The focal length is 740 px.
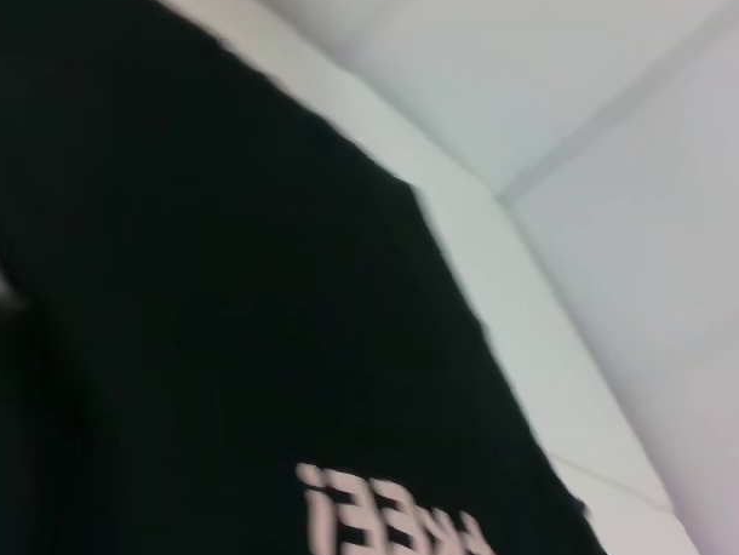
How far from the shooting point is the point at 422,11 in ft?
3.226

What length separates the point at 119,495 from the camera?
26.8 cm

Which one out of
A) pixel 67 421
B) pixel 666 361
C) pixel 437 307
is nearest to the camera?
pixel 67 421

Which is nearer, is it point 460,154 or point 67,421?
point 67,421

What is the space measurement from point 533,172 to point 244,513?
0.972m

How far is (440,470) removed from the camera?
0.496m

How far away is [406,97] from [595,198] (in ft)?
1.085

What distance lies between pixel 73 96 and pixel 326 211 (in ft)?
0.781

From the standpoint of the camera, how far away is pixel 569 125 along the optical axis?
1158mm

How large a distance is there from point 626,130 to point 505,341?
51.0cm

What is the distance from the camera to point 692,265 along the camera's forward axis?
1.024 m

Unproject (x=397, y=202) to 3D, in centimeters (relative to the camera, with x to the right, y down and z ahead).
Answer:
(3.0, -7.9, 78.2)

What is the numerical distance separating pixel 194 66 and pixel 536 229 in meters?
0.733

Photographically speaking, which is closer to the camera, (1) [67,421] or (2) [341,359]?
(1) [67,421]

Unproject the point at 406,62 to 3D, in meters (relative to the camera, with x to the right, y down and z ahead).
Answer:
(0.051, -0.299, 1.028)

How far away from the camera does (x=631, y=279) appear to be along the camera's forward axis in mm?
1068

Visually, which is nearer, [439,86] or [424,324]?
[424,324]

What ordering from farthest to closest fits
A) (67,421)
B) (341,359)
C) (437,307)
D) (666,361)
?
(666,361) → (437,307) → (341,359) → (67,421)

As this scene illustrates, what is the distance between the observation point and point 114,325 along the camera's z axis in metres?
0.330

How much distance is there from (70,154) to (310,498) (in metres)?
0.215

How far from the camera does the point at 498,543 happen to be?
1.630 ft

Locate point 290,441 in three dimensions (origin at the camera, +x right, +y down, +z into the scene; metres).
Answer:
(-0.041, 0.085, 0.384)

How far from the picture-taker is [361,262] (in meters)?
0.606
